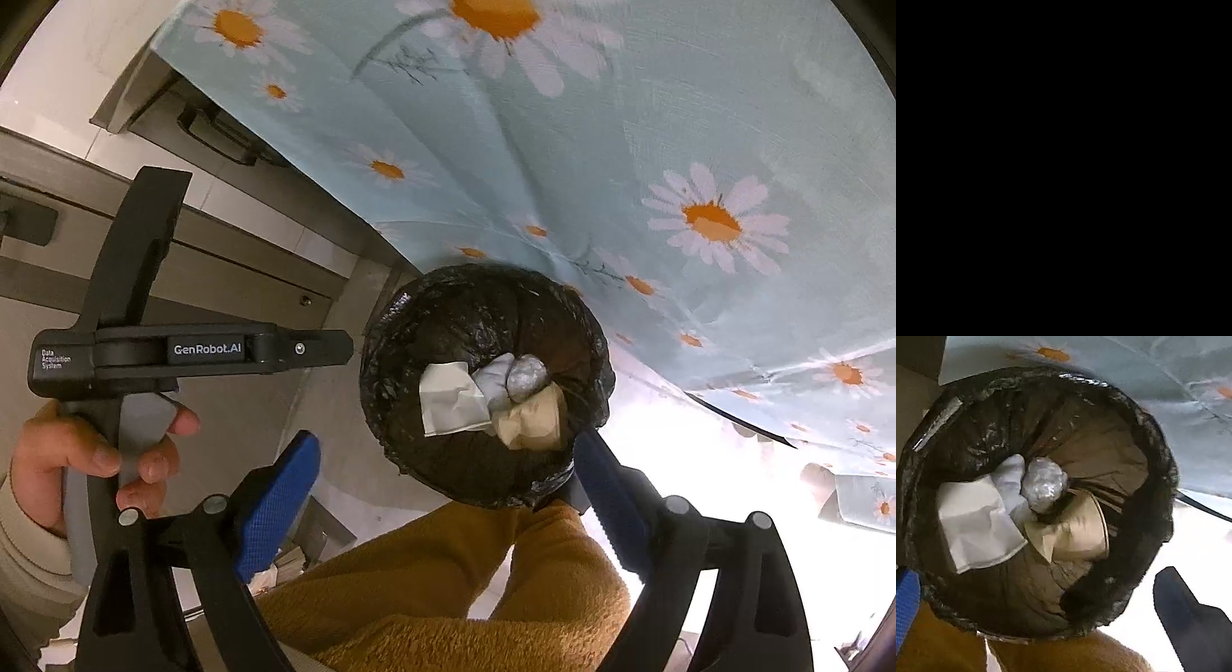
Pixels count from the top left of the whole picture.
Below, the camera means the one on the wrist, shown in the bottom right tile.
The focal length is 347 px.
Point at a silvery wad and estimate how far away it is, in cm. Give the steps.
Location: (1046, 488)
Edges: (1025, 498), (1059, 466)
Span in pixels = √((1059 − 1025)² + (498 − 466)²) = 47 px
Physical span ≈ 5.2 cm
Distance = focal length × physical span / span in pixels = 347 × 5.2 / 47 = 38.4 cm
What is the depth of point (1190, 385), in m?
0.20
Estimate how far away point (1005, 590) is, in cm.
33.0
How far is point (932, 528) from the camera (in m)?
0.31
